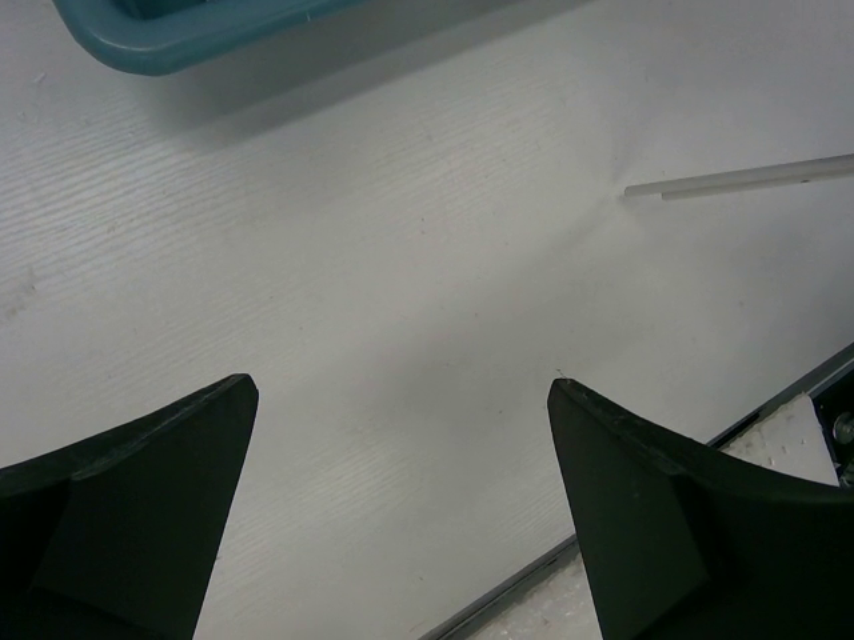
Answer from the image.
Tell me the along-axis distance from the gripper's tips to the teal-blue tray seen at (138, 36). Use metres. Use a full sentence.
Looking down the gripper's axis, the fingertips are behind the teal-blue tray seen at (138, 36) by 0.141 m.
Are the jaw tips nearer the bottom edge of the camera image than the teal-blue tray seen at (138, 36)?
Yes.
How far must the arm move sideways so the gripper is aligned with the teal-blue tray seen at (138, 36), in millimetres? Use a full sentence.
The left/right gap between the gripper fingers and the teal-blue tray seen at (138, 36) measures 110 mm left.
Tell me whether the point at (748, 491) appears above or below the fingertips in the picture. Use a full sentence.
In the picture, the point at (748, 491) is below the fingertips.
